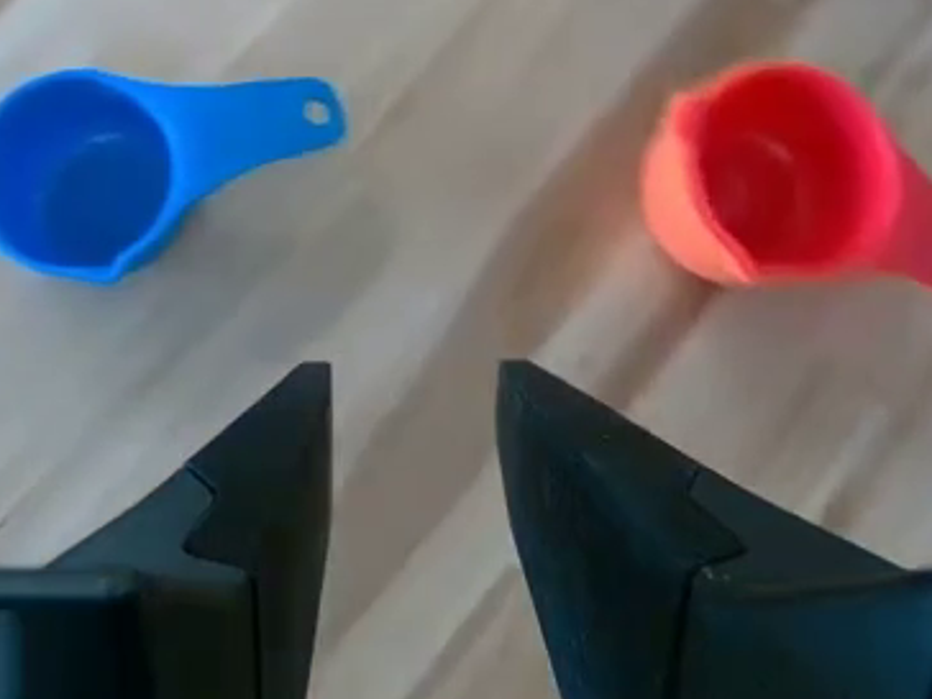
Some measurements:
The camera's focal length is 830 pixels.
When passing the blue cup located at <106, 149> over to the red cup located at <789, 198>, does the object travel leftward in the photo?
no

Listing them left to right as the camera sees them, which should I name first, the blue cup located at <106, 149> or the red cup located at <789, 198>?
the blue cup

